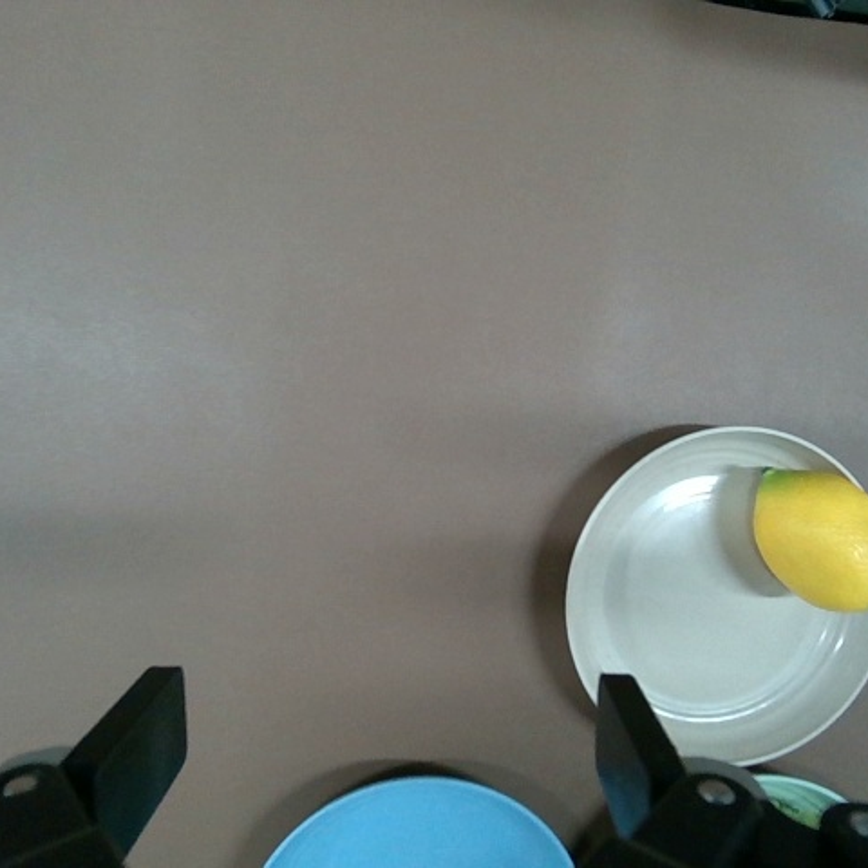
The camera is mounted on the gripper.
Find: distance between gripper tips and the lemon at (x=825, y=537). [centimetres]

Close to 29.3 centimetres.

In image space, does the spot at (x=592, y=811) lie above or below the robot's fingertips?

In the image, the spot at (x=592, y=811) is below the robot's fingertips.

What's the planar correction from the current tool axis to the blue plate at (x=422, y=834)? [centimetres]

It's 0.2 centimetres right and 18.5 centimetres down.

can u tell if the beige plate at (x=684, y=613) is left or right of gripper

Hmm, right.

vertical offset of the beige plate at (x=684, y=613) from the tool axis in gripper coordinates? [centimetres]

You'd move 6.1 centimetres down.

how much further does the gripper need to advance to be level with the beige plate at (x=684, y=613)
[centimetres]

Roughly 24.3 centimetres.

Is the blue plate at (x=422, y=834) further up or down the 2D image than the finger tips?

In the 2D image, the blue plate at (x=422, y=834) appears further down.

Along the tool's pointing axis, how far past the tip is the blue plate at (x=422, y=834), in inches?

8.8 inches forward.

